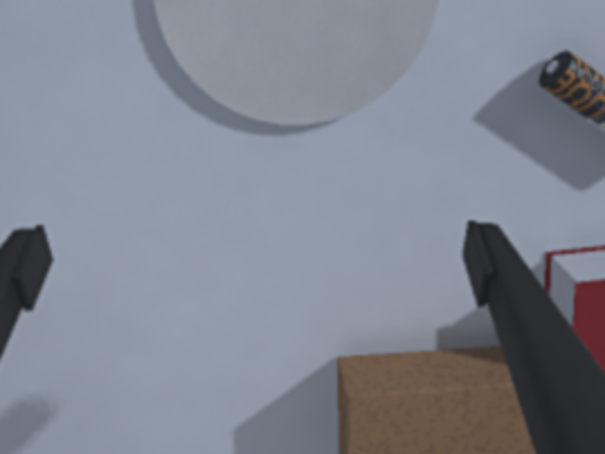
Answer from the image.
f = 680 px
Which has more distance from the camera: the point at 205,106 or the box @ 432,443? the box @ 432,443
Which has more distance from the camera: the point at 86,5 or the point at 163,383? the point at 163,383
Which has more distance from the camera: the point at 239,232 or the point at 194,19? the point at 239,232
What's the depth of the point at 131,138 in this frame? 22.7 cm
